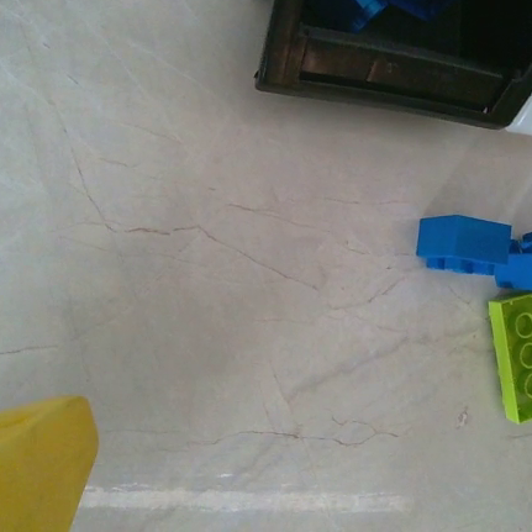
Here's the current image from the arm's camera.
If the black plastic bin seen at [469, 66] were knocked straight sideways toward the closer of the photo's left and right edges, which edge would it head for, left or right?
right
To get the black plastic bin seen at [469, 66] out of the picture by the longest sideways route, do I slide it left or right?
left
